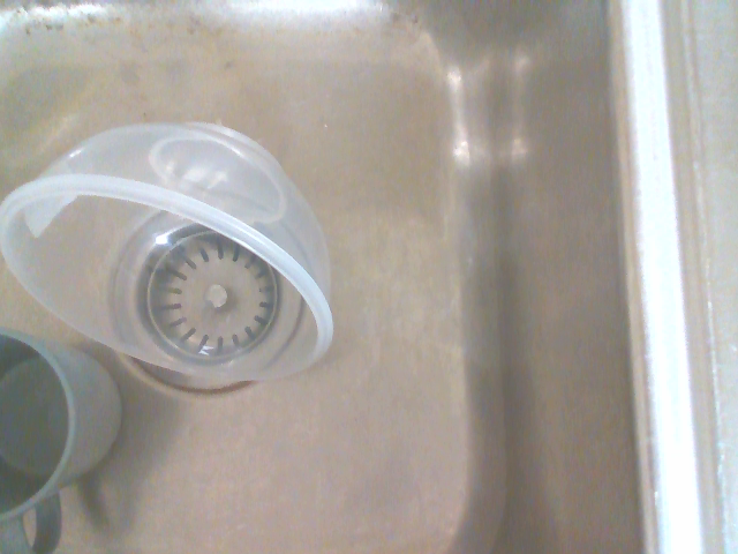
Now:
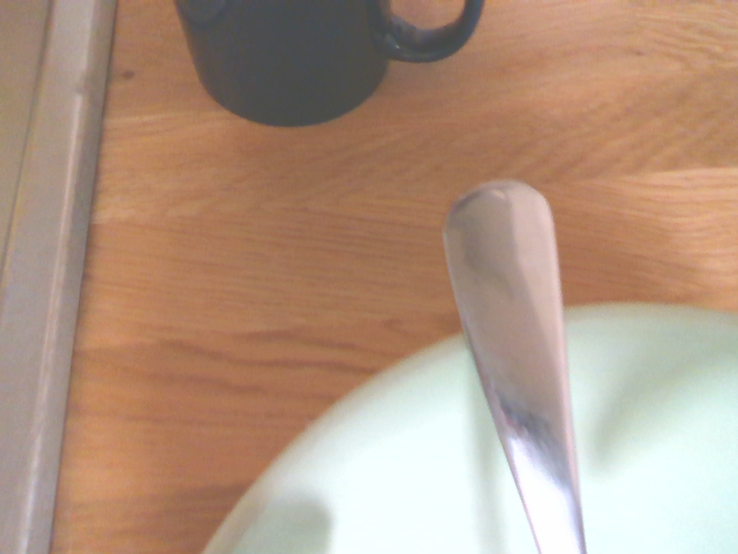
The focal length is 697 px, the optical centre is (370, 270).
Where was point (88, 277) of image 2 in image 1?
out of view
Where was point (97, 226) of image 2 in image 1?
out of view
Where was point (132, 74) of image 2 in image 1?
out of view
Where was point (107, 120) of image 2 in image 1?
out of view
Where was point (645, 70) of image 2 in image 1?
out of view
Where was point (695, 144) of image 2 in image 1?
out of view
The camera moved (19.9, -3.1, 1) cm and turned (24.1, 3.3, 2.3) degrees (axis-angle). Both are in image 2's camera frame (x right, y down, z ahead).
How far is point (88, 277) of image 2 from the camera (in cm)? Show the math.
Same point in image 1: out of view, so can't triangulate
Estimated depth ≈ 25.4 cm
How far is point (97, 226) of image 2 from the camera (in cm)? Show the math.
Same point in image 1: out of view, so can't triangulate
Estimated depth ≈ 26.5 cm
